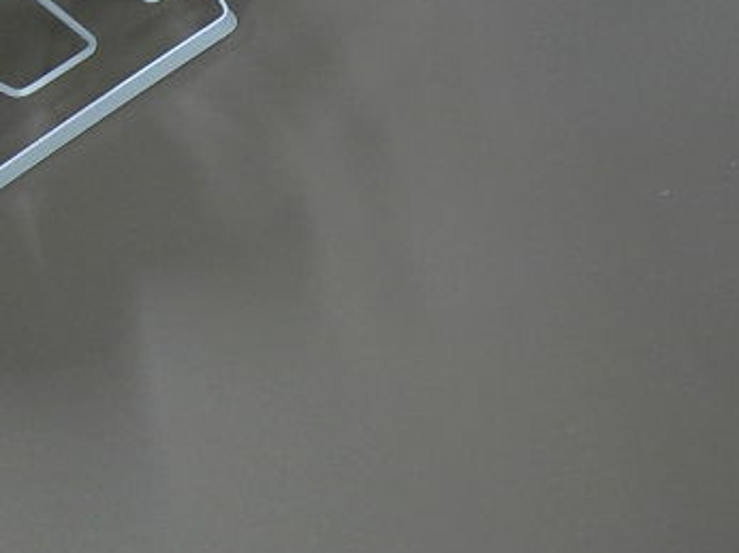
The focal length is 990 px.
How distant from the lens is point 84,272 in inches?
17.74

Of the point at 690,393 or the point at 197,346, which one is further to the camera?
the point at 197,346

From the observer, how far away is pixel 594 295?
41.3 centimetres

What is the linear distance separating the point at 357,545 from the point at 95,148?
0.688 ft

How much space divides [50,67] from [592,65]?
9.54 inches

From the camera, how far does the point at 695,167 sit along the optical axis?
16.28 inches

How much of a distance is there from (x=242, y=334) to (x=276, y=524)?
8.1 centimetres

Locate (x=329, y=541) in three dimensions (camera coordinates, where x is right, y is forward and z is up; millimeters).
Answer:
(-16, 416, -110)

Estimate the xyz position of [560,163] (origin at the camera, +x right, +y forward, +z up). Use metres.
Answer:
(0.082, 0.423, 0.049)

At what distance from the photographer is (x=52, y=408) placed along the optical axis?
1.456 feet

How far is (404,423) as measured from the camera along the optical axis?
41.8cm

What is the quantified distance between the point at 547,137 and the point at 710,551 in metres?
0.186

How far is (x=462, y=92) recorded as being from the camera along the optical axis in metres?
0.435

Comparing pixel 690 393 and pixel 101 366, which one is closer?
pixel 690 393

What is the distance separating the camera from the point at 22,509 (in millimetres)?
439

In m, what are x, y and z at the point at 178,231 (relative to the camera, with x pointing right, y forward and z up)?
(-0.083, 0.446, 0.020)

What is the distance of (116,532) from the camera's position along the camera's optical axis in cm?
43.1

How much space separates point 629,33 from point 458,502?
8.49 inches

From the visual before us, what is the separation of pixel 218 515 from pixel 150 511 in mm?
29

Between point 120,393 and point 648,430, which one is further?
point 120,393

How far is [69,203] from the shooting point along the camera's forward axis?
0.456m
